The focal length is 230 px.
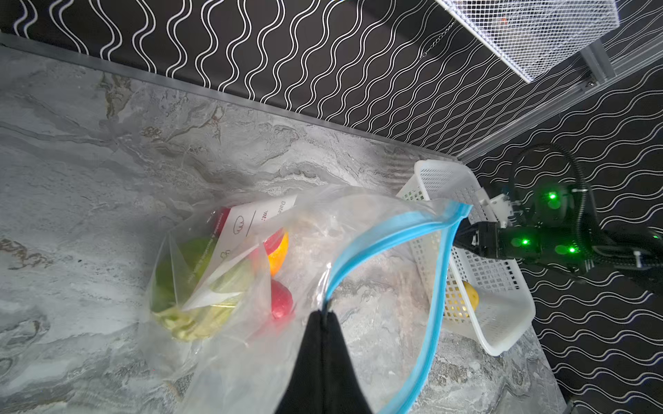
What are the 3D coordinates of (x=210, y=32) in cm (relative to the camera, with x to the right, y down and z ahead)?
(-17.9, -23.3, 36.0)

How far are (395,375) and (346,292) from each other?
15.2cm

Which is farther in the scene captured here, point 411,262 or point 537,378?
point 537,378

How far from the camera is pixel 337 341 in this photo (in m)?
0.076

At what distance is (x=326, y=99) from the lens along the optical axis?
52.6cm

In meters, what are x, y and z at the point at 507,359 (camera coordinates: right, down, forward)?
(0.444, 0.378, 0.564)

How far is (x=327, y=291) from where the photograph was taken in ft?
0.318

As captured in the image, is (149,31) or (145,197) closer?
(145,197)

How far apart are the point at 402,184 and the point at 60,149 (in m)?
0.620

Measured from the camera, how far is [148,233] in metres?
0.285

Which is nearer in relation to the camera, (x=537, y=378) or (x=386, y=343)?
(x=386, y=343)

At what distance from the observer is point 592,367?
2.012ft

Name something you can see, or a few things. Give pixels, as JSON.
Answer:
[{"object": "blue zipper", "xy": [387, 237]}]

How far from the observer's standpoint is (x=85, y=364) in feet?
0.722

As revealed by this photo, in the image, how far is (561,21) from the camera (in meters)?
0.298

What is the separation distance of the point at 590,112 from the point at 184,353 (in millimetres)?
1050

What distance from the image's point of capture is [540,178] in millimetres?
728

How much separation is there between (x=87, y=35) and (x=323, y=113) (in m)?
0.410
